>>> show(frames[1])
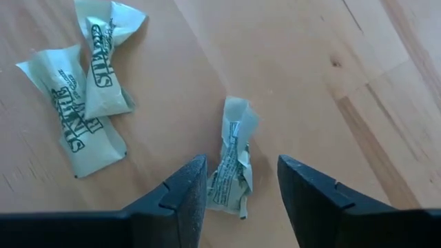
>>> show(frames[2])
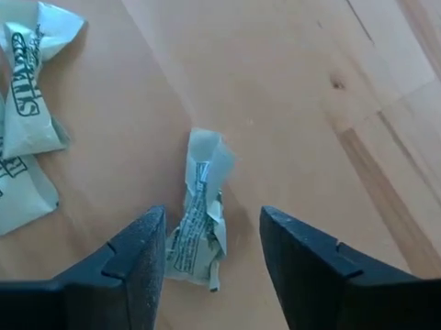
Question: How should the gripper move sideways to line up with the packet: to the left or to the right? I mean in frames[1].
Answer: left

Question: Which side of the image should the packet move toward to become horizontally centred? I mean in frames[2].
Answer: right

